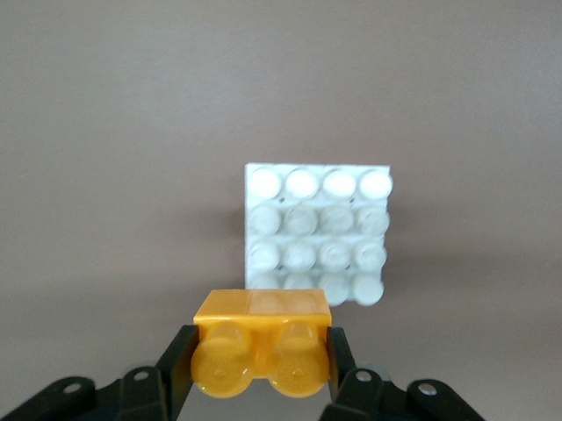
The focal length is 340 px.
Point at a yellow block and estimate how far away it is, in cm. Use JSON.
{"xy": [258, 333], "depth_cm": 15.4}
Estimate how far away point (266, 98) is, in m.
0.290
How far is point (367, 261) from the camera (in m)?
0.303
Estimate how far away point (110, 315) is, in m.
0.319
